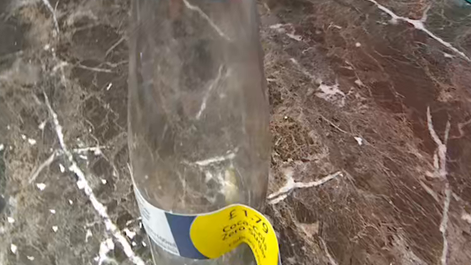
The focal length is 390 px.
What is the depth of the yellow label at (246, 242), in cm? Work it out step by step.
Physical size ≈ 4.0 cm
Opposite edges: (201, 215), (278, 262)
Size in pixels = √((278 - 201)² + (262 - 215)²) = 90 px
Distance from the camera = focal length × physical size / size in pixels = 390 × 4.0 / 90 = 17.3 cm
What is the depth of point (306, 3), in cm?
50.8
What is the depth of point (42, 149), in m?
0.380
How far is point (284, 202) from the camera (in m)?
0.328
